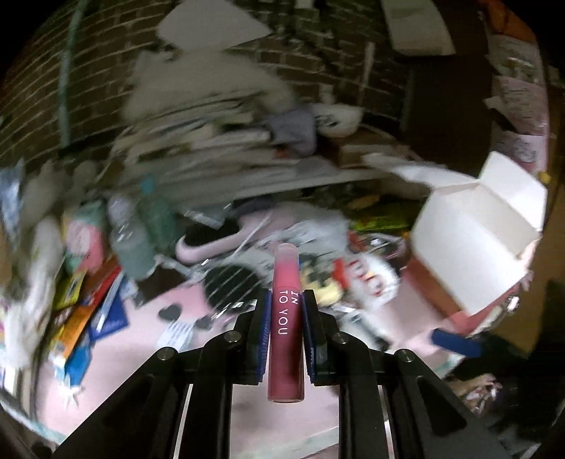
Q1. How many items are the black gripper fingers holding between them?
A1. Just one

Q2. Checking: how far is pixel column 387, row 261 from my camera right now?
A2. approx. 26.6 centimetres

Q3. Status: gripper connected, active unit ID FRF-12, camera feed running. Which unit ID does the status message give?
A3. FRF-12

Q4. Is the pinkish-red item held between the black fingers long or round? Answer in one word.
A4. Long

Q5. Say the depth of the lip tint at column 285, row 328.
A5. approx. 10.8 centimetres

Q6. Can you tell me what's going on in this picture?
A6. A black gripper holds a slim pinkish-red tube with white lettering in front of a pale pink surface cluttered with bottles, packets and other odds and ends, with a brick wall behind.

